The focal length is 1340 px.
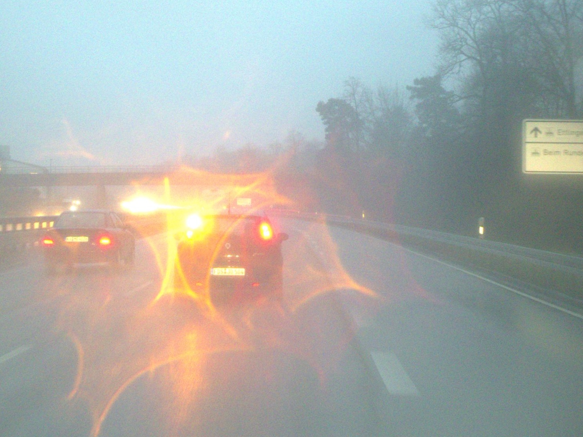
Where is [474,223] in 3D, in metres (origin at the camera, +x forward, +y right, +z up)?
(43.40, 5.91, -0.15)

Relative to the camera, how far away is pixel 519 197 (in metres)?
43.2

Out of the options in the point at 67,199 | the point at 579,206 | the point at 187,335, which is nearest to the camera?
the point at 187,335

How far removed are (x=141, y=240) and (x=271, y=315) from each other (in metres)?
9.68

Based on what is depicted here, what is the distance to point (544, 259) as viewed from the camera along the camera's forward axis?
141 ft

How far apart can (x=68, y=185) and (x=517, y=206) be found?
19.3 meters

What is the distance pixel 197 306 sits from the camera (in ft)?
62.4

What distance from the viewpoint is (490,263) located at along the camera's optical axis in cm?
4333

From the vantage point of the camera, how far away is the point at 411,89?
43.4 meters

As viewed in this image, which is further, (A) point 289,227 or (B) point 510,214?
(B) point 510,214

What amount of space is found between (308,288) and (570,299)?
25.4 metres

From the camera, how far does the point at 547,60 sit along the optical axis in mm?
42895

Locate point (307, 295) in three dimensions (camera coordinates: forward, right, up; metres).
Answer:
(19.15, 0.23, -1.09)

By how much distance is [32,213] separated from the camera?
28.1 m

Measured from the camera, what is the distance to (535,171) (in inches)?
1694

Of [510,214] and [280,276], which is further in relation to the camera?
[510,214]

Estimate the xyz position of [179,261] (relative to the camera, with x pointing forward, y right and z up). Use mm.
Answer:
(19065, -1597, -611)

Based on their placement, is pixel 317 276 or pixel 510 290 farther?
pixel 510 290

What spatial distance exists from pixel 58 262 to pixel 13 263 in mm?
926

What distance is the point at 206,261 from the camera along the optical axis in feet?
62.4

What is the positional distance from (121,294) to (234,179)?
9.63m

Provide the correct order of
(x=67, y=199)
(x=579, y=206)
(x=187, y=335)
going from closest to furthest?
(x=187, y=335), (x=67, y=199), (x=579, y=206)

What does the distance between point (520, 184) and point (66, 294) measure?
63.9 ft
